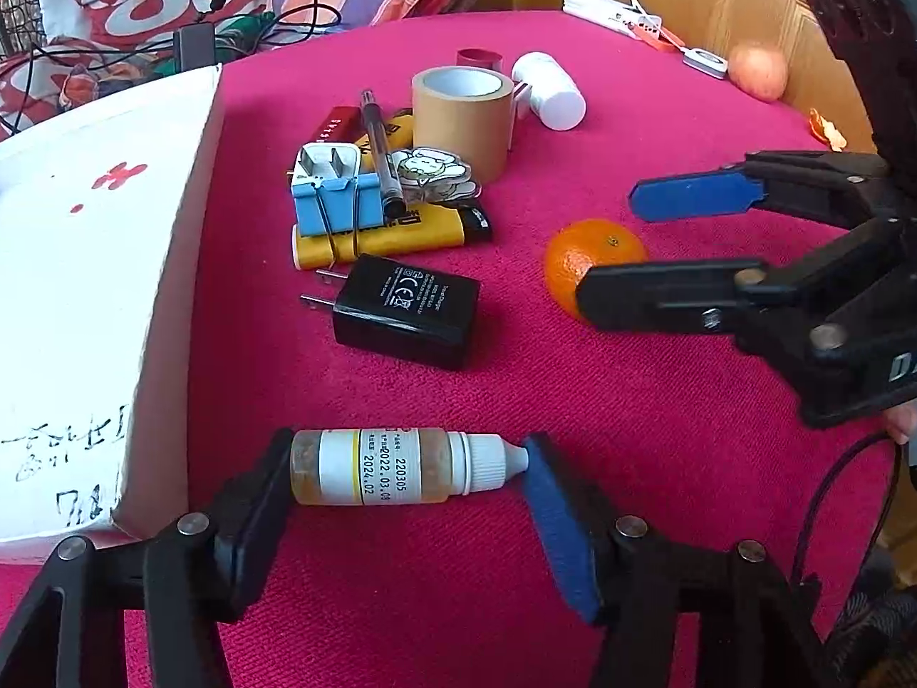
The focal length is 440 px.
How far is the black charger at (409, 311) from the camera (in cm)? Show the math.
True size ≈ 4.3 cm
Opposite edges: (337, 295), (472, 326)
Apparent size = √((472 − 337)² + (326 − 295)²) = 139 px
Distance = focal length × true size / apparent size = 440 × 4.3 / 139 = 13.6 cm
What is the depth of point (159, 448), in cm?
9.8
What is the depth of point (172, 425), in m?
0.111
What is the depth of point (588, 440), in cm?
12.6
